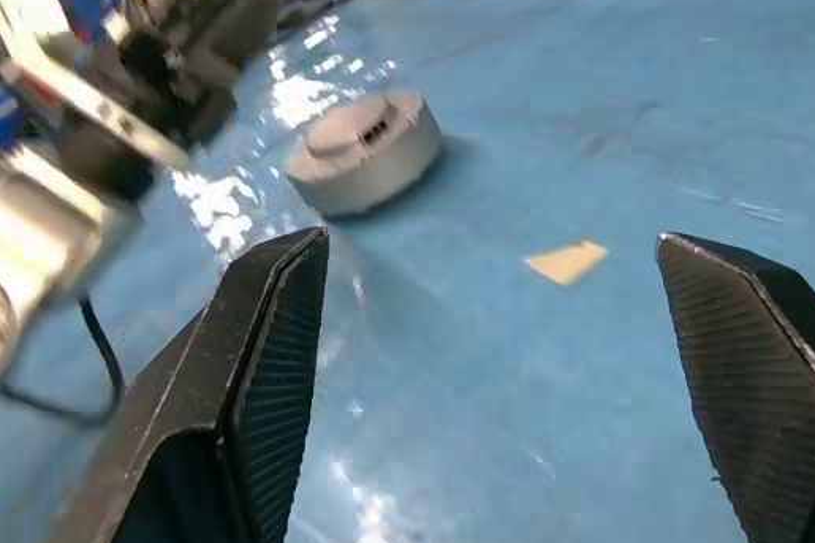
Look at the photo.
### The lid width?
0.092 metres

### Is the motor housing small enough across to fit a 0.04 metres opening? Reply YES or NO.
NO

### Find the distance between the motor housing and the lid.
0.032 metres

